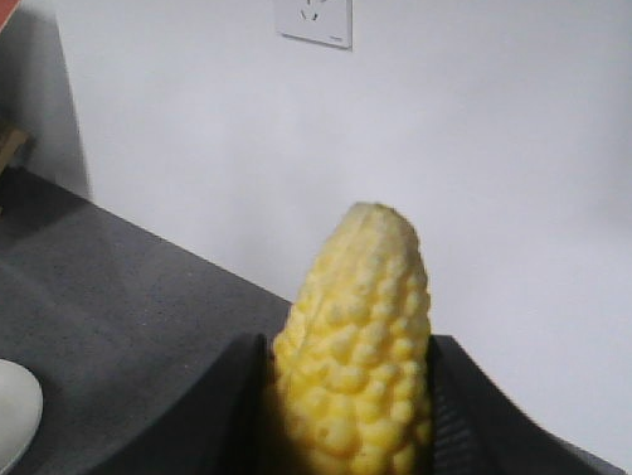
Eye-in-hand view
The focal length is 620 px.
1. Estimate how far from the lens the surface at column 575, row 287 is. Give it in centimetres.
54.6
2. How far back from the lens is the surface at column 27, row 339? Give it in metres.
0.800
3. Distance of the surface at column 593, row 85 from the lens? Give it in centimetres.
45.1
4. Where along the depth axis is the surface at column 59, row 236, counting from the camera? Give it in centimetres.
98.6
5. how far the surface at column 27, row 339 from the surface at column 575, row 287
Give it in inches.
25.4
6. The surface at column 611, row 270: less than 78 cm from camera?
yes
